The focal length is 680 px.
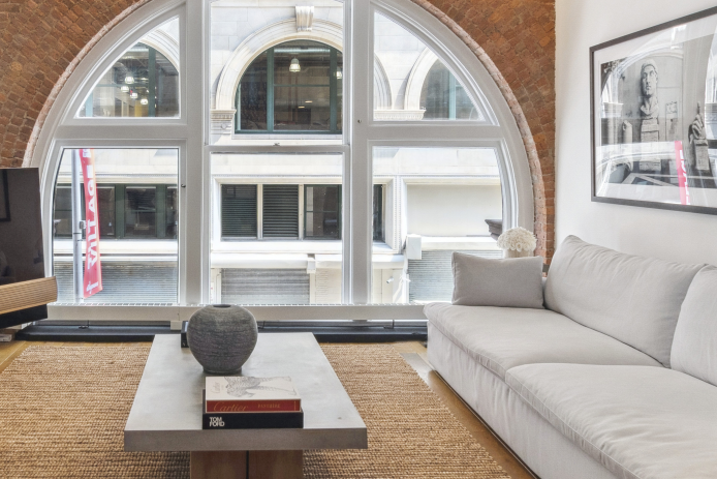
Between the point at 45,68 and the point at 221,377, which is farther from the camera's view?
the point at 45,68

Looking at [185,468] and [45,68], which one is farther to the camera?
[45,68]

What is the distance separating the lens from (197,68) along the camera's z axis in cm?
473

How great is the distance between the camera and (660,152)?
3.91m

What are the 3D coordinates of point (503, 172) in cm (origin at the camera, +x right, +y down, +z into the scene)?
(101, -51, 529)

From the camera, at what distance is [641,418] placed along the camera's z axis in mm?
2459

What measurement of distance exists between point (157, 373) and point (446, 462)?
126 cm

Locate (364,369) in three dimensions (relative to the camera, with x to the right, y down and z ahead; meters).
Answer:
(-0.01, 0.76, 4.18)

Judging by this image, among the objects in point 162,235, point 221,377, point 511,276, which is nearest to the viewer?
point 221,377

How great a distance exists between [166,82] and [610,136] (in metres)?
2.93

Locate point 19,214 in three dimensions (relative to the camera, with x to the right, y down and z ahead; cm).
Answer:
(-206, -15, 379)

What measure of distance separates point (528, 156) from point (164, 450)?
3.73 m

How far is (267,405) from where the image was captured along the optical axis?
2.34 metres

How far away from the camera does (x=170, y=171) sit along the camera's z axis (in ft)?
15.8

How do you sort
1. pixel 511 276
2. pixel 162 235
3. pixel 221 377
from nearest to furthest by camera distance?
1. pixel 221 377
2. pixel 511 276
3. pixel 162 235

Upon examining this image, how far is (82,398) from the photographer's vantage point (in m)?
3.41

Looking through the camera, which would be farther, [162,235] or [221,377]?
[162,235]

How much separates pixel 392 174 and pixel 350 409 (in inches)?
111

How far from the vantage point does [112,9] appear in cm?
442

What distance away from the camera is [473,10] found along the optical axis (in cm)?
494

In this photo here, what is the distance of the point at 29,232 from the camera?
385 centimetres

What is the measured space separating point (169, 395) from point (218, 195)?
2.54 m

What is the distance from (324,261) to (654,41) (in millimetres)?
2493
